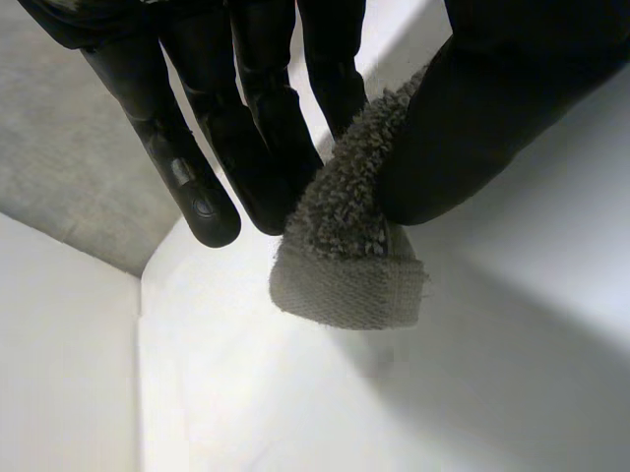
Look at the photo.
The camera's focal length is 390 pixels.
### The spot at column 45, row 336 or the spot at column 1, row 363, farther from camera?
spot at column 45, row 336

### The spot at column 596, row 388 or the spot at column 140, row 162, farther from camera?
spot at column 140, row 162

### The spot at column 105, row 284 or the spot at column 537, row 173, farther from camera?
spot at column 105, row 284

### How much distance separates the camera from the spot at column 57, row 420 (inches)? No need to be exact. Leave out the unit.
14

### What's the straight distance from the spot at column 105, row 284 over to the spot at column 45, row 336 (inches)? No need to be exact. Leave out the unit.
8

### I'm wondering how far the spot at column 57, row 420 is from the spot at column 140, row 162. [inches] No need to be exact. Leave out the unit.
17

